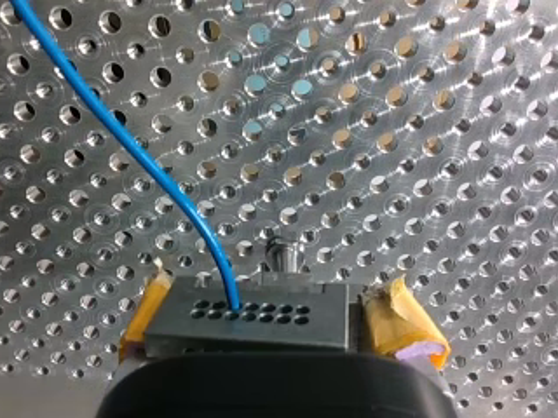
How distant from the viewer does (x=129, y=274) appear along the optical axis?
27.2 cm

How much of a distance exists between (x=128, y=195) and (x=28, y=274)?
2.86 inches

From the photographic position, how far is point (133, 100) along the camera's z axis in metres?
0.229

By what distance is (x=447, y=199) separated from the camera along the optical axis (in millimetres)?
248

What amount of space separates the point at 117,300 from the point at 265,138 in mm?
119

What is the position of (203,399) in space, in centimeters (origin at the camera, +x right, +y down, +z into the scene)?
(-1.2, 3.0, 8.2)

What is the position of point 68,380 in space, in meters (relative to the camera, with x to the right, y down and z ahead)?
(-0.122, 0.099, 0.300)

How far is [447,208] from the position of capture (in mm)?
250

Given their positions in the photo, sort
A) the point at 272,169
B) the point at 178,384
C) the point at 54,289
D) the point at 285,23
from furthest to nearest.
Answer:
the point at 54,289, the point at 272,169, the point at 285,23, the point at 178,384

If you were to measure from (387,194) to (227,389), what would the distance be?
0.583 feet

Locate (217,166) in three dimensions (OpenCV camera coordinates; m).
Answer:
(-0.029, -0.020, 0.242)

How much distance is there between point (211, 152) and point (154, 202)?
0.039 metres

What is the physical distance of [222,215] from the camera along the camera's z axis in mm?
253

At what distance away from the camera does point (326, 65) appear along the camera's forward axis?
0.738 feet

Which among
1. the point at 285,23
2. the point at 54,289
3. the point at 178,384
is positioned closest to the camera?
the point at 178,384

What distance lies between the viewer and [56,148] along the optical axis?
239mm

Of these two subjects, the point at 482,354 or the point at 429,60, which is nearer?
the point at 429,60

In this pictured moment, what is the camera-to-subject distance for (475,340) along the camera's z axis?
0.283 m

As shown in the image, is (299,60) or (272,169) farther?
(272,169)

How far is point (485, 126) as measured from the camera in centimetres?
23.2

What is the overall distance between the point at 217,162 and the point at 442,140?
0.101 m

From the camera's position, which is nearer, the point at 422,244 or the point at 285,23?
the point at 285,23

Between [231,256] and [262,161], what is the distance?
0.054 metres
